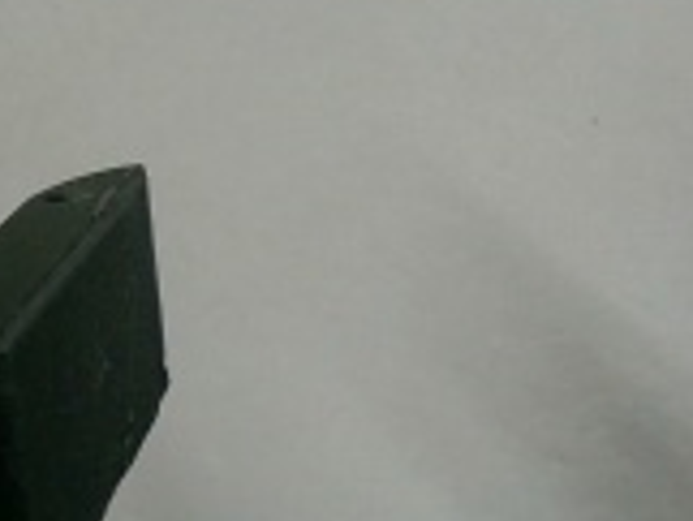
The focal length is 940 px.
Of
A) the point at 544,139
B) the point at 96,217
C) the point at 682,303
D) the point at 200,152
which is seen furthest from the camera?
the point at 200,152

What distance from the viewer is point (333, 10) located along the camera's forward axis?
0.21 metres

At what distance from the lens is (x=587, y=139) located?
0.17m

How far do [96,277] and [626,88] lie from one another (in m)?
0.12

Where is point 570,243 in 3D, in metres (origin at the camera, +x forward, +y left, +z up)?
(0.160, -0.039, 0.003)

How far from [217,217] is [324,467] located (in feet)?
0.19

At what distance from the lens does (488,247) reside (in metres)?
0.16

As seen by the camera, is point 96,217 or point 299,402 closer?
point 96,217

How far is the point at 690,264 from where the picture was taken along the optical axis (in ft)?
0.49

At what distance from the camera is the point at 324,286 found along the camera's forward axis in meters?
0.17

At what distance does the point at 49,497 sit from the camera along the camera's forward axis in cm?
7.8

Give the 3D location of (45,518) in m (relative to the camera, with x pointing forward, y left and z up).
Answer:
(0.077, 0.024, -0.021)

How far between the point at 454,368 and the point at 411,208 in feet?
0.11

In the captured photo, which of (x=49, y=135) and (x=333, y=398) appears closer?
(x=333, y=398)

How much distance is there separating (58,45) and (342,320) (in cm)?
11.2

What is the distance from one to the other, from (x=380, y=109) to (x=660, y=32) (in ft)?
0.18

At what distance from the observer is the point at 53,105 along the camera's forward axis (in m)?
0.22

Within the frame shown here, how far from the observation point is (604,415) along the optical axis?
0.14 m

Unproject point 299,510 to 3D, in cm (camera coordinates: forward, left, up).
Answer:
(15.1, 0.7, -4.0)

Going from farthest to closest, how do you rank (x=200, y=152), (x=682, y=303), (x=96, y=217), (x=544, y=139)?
1. (x=200, y=152)
2. (x=544, y=139)
3. (x=682, y=303)
4. (x=96, y=217)

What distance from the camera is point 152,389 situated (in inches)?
4.06

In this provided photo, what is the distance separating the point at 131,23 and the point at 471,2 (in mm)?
83

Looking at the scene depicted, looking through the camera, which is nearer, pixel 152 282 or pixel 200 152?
pixel 152 282
